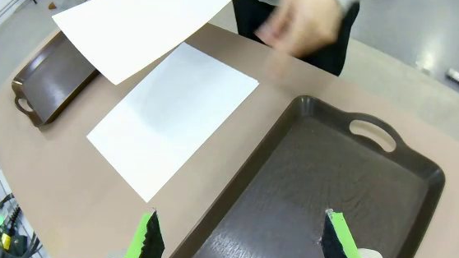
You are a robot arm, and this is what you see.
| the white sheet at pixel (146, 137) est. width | 11.5 inches. |
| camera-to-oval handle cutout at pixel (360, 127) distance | 18.3 inches. |
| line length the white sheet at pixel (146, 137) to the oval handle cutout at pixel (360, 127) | 14.9 inches. |
